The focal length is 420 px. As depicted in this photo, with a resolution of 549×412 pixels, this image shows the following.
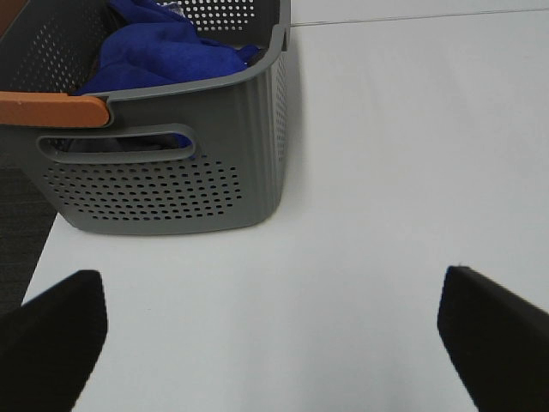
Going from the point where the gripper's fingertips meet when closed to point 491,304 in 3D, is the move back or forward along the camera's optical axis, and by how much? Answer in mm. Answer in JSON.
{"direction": "back", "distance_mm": 24}

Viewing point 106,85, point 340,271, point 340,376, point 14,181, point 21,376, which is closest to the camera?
point 21,376

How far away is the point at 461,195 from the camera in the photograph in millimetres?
442

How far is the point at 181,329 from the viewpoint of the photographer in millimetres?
373

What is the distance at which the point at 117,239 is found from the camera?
0.44m

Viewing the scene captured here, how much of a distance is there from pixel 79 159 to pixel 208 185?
10.3 cm

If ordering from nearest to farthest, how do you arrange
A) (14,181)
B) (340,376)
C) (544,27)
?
(340,376)
(544,27)
(14,181)

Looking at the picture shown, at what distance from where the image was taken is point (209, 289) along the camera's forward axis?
39.6 cm

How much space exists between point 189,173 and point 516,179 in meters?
0.34

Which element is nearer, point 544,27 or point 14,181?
point 544,27

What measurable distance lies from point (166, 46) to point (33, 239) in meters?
1.10

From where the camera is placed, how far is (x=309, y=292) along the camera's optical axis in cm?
38.6

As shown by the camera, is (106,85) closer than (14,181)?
Yes

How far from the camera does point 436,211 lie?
0.43 metres

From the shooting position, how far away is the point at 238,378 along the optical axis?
0.34m

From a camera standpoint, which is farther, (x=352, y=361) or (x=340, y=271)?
(x=340, y=271)

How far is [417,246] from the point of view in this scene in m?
0.41

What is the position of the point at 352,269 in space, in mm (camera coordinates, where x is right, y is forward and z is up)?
(75, 398, -77)

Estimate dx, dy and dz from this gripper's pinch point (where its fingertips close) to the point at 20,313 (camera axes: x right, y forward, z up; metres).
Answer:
(-0.054, -0.030, 0.005)

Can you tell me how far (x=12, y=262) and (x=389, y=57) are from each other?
1.23m

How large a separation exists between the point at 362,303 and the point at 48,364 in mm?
317

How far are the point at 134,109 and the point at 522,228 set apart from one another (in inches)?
14.50

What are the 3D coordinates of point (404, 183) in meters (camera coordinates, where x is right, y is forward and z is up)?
(0.142, 0.459, 0.004)

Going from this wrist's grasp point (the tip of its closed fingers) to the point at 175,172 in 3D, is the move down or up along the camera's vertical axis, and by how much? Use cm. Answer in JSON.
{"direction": "up", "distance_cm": 4.4}

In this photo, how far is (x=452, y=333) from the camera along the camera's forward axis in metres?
0.12

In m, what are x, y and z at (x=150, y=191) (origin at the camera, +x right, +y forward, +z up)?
(-0.107, 0.371, -0.004)

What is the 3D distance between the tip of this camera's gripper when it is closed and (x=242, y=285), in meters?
0.28
